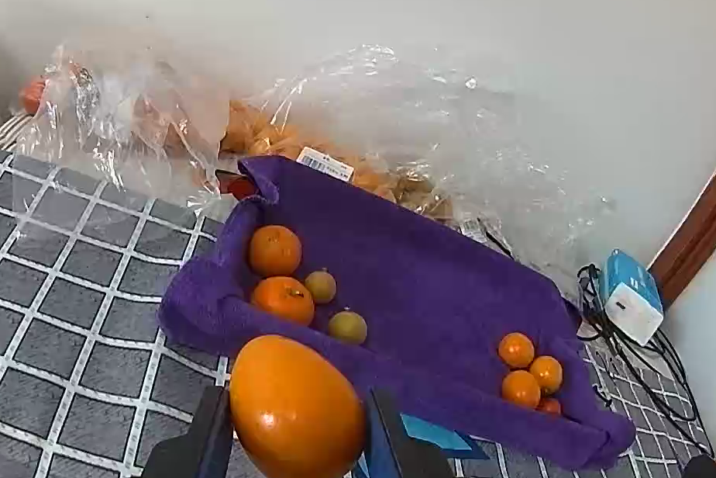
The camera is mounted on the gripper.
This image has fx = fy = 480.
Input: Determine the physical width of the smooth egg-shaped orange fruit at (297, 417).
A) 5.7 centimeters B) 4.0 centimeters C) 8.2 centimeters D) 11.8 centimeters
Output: B
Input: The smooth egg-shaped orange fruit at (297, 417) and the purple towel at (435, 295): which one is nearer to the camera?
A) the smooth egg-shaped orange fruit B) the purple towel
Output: A
